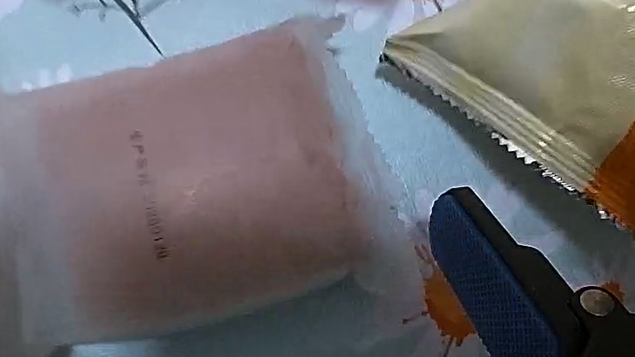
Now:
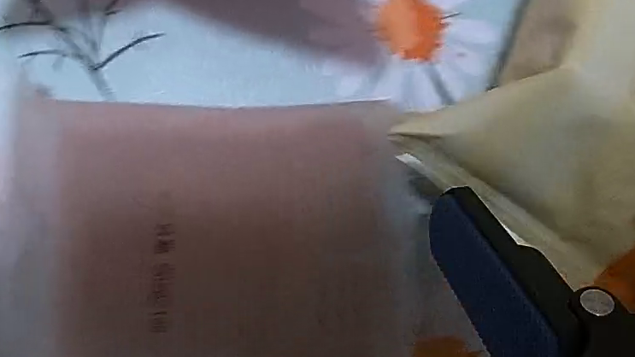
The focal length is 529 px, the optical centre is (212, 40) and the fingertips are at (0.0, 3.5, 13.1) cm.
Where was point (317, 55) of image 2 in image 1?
out of view
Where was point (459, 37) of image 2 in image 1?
out of view
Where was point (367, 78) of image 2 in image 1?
[380, 13]
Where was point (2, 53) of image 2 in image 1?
[51, 8]
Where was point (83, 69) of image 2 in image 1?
[126, 18]
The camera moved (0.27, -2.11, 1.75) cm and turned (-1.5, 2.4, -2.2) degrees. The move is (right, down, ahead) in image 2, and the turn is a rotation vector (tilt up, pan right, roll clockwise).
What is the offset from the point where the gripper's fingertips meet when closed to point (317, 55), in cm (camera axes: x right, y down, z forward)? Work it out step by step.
Same point in image 1: out of view, so can't triangulate
Estimated depth ≈ 14.5 cm
Right of the camera = (x − centre x) × depth ÷ focal length = (317 − 212) × 14.5 ÷ 529 = 2.9 cm
Down from the camera = (y − centre y) × depth ÷ focal length = (55 − 40) × 14.5 ÷ 529 = 0.4 cm
From the fingertips = (right, down, depth) − fingertips = (2.9, 0.4, 14.5) − (0.0, 3.5, 13.1) = (2.9, -3.1, 1.4) cm
Between the fingers? no
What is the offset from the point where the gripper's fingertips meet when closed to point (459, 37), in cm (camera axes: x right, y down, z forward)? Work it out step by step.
Same point in image 1: out of view, so can't triangulate
Estimated depth ≈ 14.4 cm
Right of the camera ≈ 7.3 cm
Down from the camera ≈ -0.1 cm
From the fingertips = (right, down, depth) − fingertips = (7.3, -0.1, 14.4) − (0.0, 3.5, 13.1) = (7.3, -3.6, 1.3) cm
Between the fingers? no
